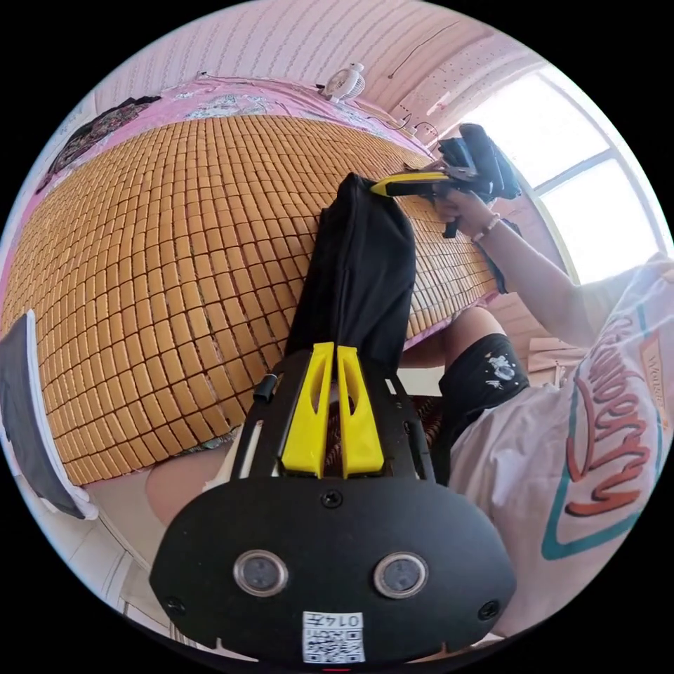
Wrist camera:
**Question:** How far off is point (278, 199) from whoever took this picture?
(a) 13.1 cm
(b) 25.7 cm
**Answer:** b

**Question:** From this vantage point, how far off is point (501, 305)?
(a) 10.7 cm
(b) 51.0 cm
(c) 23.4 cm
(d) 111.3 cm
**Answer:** d

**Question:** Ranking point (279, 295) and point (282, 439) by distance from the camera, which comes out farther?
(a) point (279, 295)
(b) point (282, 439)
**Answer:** a

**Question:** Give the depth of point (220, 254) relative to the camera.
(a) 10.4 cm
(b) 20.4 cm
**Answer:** b

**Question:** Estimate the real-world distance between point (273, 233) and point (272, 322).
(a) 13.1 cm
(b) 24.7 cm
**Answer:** a

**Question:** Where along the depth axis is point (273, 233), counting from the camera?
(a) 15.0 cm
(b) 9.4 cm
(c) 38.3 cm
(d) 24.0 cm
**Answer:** d

